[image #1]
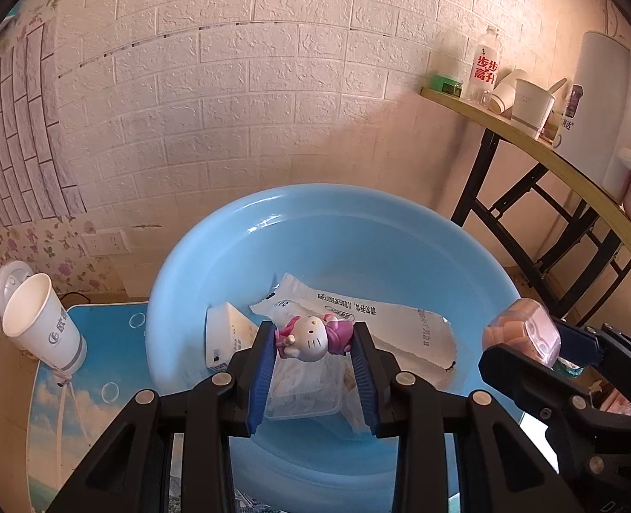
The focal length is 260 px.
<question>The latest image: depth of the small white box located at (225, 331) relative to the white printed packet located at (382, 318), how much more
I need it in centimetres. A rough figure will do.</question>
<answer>Roughly 2 cm.</answer>
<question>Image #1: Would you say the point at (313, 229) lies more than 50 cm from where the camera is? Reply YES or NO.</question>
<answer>NO</answer>
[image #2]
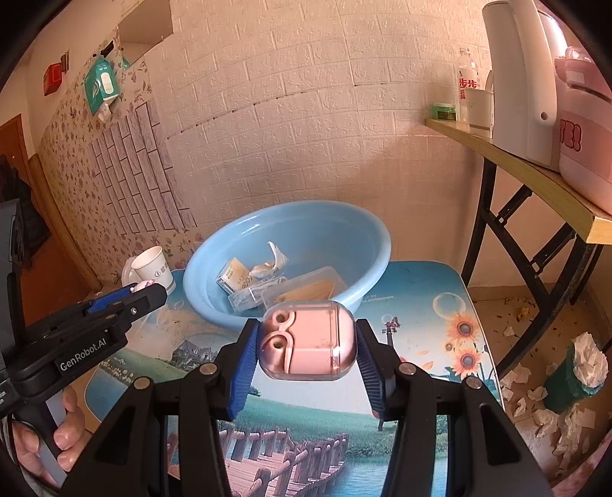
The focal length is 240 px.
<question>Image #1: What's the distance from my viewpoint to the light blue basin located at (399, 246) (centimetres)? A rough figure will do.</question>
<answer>Close to 25 cm.</answer>
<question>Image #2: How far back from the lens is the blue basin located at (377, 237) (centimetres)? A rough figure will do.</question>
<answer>It's 27 cm away.</answer>
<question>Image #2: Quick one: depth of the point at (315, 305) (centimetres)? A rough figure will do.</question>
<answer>I'd estimate 12 cm.</answer>
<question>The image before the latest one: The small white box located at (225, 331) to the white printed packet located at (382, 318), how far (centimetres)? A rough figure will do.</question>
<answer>Estimated: 10 cm.</answer>
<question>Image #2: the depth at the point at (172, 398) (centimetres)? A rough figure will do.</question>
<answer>I'd estimate 6 cm.</answer>
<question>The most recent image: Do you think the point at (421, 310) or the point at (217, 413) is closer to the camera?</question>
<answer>The point at (217, 413) is closer.</answer>
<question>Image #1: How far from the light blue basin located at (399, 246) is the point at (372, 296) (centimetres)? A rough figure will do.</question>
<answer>About 6 cm.</answer>
